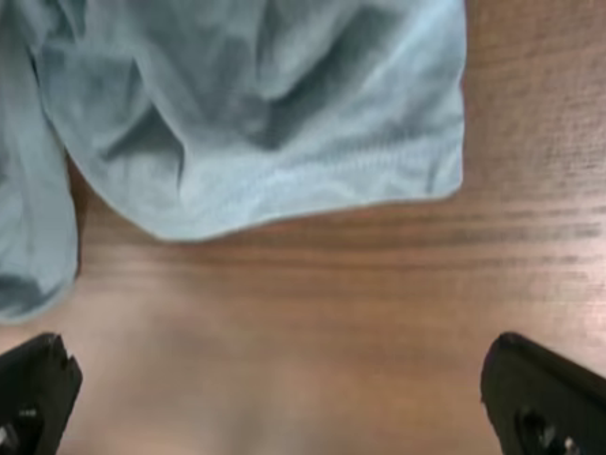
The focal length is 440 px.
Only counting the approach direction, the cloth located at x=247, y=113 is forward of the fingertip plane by 62 mm.
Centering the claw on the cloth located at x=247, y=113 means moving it 9 mm left and 52 mm up.
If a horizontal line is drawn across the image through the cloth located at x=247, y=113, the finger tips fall below it.
